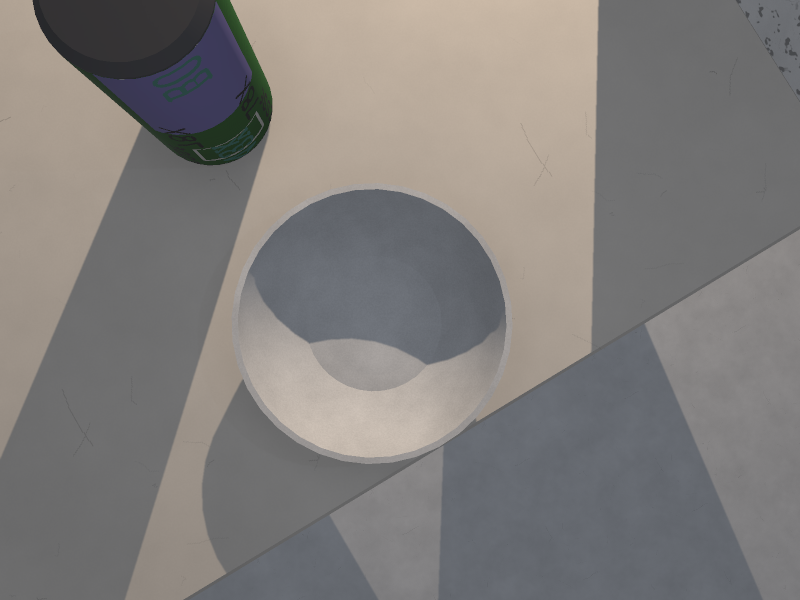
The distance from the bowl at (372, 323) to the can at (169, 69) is 16.1 cm.
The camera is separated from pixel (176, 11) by 22.0 cm.
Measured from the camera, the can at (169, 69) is 22.5 cm away.
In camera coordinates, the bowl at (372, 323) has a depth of 33.3 cm.
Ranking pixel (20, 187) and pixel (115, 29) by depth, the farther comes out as pixel (20, 187).
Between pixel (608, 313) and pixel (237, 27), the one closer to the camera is pixel (237, 27).
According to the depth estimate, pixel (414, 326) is 33.4 cm from the camera.
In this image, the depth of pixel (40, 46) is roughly 34.2 cm.
